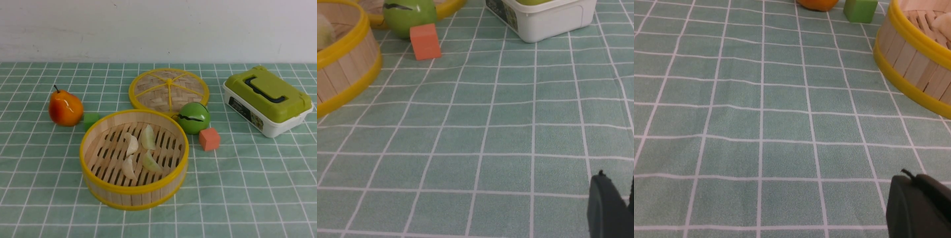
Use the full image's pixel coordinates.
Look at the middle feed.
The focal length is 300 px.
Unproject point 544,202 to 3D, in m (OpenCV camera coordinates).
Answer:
(0.055, 0.066, 0.234)

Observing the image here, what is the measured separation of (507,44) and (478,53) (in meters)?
0.044

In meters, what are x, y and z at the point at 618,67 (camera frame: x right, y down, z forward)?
(0.171, -0.062, 0.349)

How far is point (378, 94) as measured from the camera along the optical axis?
378 mm

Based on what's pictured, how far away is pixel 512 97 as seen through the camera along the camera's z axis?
337 millimetres

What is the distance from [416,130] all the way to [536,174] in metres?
0.136

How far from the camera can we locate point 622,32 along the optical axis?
0.406 m

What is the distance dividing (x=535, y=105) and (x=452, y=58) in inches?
6.10

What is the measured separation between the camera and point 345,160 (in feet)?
0.987

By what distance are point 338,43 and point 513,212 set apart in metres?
0.264

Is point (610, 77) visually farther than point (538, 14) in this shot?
No

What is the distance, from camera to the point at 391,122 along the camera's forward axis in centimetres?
33.5

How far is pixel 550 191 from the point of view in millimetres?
240

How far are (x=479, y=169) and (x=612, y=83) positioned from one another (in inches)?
7.22

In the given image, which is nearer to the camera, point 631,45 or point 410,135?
point 410,135

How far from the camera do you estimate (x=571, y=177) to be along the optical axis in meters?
0.247

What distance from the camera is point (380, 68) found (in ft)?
1.387

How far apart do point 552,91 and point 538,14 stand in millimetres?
120

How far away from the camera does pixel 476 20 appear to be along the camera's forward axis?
0.502 meters

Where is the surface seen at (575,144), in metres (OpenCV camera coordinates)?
(0.093, 0.024, 0.272)

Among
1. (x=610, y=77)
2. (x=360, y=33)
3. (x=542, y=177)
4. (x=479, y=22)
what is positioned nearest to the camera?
(x=542, y=177)

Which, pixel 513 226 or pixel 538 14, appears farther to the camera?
pixel 538 14

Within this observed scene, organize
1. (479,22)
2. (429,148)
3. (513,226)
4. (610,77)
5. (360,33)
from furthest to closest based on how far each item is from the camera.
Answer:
(479,22) → (360,33) → (610,77) → (429,148) → (513,226)
